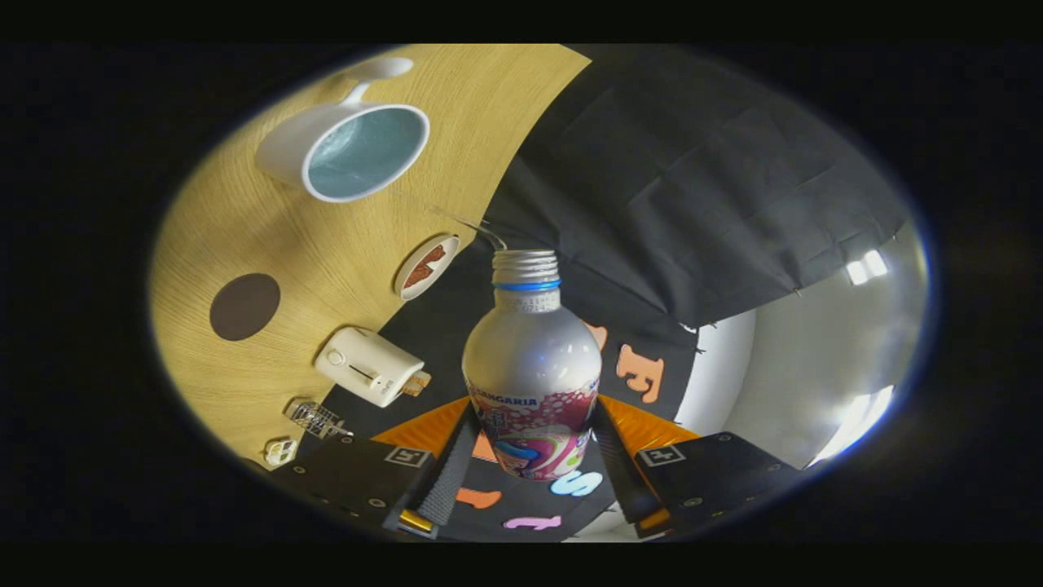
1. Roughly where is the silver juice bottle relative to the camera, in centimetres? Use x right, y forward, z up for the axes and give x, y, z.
(0.1, 10.1, -2.1)
